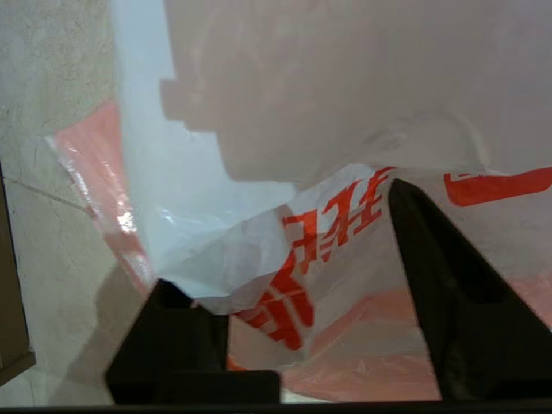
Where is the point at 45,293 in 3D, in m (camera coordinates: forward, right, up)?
(0.324, -0.200, -0.075)

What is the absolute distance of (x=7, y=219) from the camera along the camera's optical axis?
12.39 inches

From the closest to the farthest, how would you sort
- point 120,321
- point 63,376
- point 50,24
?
1. point 50,24
2. point 120,321
3. point 63,376

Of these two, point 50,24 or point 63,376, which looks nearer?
point 50,24

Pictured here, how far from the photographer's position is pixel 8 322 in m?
0.346

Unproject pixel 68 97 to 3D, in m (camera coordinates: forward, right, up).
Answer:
(0.237, -0.131, 0.069)

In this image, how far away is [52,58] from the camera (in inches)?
9.15

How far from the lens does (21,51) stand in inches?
9.54

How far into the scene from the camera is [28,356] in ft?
1.199

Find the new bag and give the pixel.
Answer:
(313,241)

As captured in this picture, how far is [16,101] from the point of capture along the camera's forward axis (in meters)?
0.260

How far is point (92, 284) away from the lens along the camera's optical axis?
0.289 m

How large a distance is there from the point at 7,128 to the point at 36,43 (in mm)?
76

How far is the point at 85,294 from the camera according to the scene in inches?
11.72

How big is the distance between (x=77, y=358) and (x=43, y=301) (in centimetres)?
6.0

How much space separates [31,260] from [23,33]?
18.1cm

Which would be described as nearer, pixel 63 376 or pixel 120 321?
pixel 120 321

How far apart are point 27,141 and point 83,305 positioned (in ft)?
0.441
